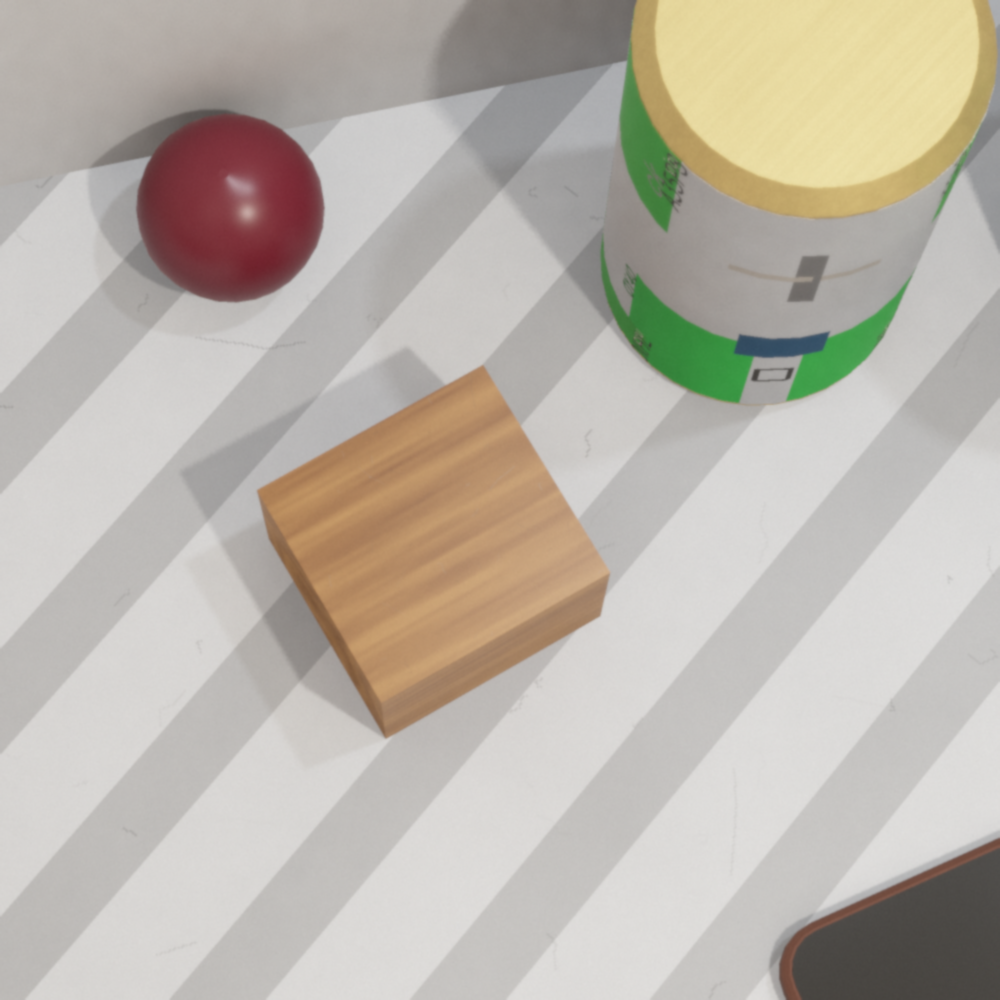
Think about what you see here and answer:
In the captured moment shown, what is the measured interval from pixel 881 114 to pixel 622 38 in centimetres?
13.2

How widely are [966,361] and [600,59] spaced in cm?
10.5

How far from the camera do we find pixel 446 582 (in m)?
0.578

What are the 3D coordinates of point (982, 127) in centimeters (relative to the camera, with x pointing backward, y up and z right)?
(-64.8, 8.3, 10.7)

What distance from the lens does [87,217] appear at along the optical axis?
2.097 ft

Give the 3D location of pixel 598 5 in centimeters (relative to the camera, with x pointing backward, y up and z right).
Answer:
(-61.8, 10.5, 2.1)

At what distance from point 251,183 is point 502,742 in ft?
0.418

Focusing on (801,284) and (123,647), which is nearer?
(801,284)

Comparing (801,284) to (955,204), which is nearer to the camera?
(801,284)

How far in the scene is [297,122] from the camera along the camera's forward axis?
643 mm

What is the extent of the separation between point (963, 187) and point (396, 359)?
0.431 feet

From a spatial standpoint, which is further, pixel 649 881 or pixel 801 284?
pixel 649 881

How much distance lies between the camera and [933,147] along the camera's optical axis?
0.516 m

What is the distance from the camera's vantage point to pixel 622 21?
629 millimetres

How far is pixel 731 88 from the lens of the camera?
518 millimetres

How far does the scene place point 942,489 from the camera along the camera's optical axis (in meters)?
0.626

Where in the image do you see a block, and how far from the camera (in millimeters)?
[434,550], 580 millimeters

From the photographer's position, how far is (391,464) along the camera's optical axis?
1.918ft
